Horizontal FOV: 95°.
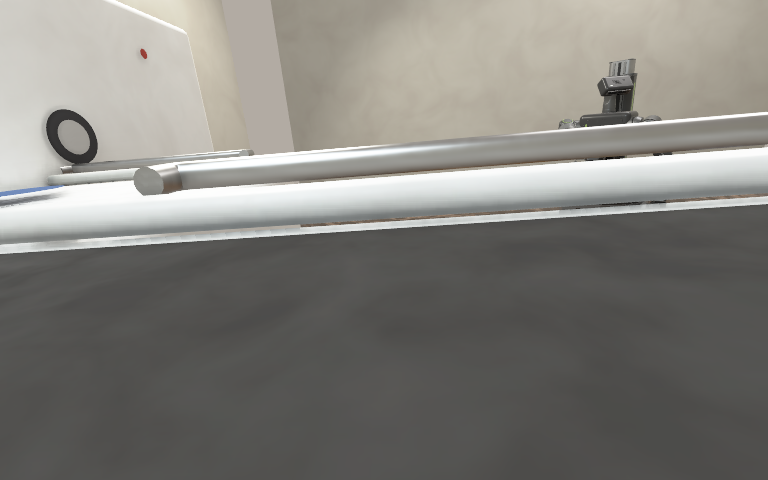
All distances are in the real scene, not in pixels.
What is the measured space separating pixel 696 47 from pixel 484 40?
1.975 m

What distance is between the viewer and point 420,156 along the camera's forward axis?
317 mm

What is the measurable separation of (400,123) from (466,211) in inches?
142.20

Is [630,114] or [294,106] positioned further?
[294,106]

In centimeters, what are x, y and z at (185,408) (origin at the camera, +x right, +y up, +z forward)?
(-3.9, -3.3, 6.8)

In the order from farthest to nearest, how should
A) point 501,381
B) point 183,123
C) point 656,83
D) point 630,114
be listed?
point 656,83
point 630,114
point 183,123
point 501,381

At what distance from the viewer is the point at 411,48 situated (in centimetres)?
344.7

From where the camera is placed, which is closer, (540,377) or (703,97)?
(540,377)

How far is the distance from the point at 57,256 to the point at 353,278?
16.9 centimetres

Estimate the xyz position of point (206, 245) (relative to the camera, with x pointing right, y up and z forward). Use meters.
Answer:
(-0.089, -0.003, 0.177)

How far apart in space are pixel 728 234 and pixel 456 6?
3.912m

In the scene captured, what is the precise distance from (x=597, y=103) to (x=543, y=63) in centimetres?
68.2

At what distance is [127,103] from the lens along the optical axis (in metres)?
1.273

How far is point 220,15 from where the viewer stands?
2.525 m

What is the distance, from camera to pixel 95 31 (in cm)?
115.8

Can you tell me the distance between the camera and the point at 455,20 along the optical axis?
10.992 feet

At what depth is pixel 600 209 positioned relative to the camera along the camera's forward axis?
25.1 cm

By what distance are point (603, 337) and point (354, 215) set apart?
0.672 ft

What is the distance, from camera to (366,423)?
61mm

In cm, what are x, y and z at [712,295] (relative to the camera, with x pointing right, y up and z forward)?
(8.6, -1.4, 9.1)

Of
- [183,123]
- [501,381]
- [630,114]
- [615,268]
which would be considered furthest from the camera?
[630,114]

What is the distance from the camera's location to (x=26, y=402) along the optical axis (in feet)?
0.243

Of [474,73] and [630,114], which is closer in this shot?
[630,114]
